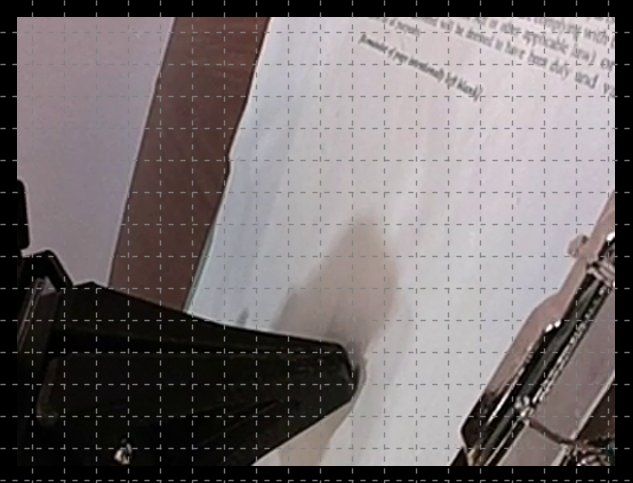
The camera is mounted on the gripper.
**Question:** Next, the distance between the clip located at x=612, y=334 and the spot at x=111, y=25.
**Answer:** approx. 0.463 m

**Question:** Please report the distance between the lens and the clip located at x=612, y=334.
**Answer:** approx. 0.102 m

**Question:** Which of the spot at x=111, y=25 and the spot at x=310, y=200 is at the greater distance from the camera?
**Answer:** the spot at x=111, y=25

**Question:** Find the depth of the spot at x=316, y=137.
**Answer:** approx. 0.217 m

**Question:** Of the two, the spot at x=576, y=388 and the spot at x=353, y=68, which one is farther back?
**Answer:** the spot at x=353, y=68

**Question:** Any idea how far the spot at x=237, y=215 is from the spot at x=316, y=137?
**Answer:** approx. 0.070 m

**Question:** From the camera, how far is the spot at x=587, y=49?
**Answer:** approx. 0.115 m

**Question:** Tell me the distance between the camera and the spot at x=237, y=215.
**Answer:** approx. 0.273 m

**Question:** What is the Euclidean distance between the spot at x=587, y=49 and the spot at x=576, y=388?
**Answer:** approx. 0.065 m

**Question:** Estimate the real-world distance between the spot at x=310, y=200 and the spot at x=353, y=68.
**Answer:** approx. 0.046 m

